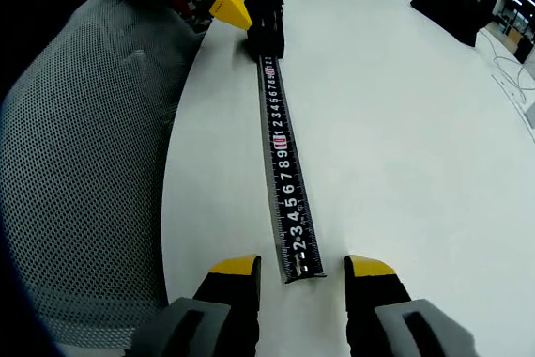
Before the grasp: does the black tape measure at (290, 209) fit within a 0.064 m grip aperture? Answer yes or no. Yes
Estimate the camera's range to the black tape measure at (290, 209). About 0.138 m
